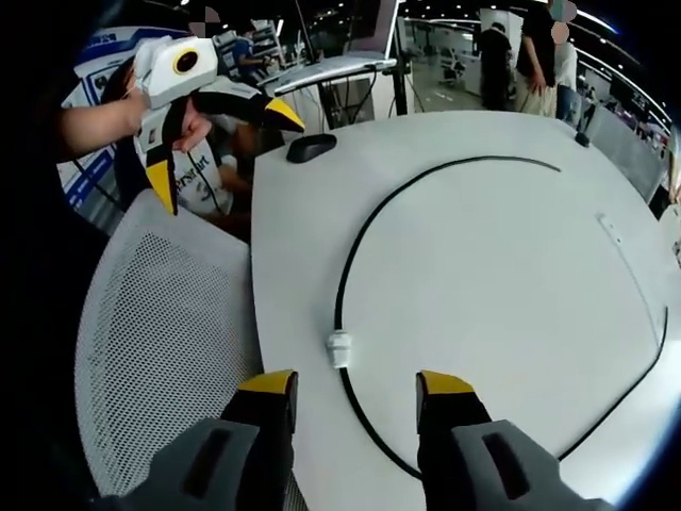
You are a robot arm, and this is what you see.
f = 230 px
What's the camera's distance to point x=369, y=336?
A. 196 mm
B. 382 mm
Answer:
A.
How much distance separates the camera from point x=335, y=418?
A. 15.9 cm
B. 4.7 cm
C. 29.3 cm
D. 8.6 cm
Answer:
A.
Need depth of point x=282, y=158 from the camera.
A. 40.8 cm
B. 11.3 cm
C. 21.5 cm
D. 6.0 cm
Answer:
A.
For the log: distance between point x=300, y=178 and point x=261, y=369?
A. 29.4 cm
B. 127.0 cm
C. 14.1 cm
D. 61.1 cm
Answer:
A.
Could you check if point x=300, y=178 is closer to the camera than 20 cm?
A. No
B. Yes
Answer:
A.
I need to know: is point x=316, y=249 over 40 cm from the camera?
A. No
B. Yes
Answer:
A.
